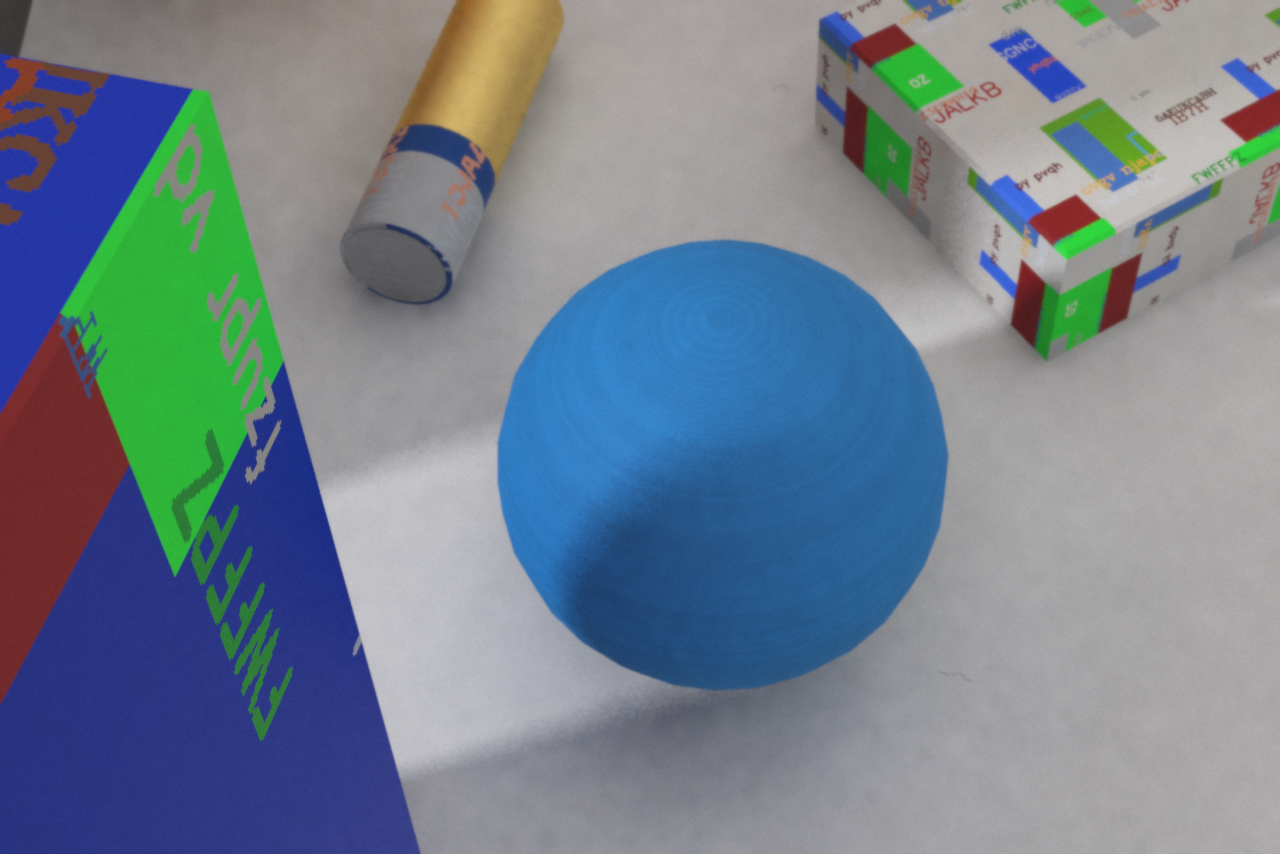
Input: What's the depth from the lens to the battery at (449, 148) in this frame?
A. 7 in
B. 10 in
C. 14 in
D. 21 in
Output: C
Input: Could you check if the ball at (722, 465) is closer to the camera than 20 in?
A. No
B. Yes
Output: B
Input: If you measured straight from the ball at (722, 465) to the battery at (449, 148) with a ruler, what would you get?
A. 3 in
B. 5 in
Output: B
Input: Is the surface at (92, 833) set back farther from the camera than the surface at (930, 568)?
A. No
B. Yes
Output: A
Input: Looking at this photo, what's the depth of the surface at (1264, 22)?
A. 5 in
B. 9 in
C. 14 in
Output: C
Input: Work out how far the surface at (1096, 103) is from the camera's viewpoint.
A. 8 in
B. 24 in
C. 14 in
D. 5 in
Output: C
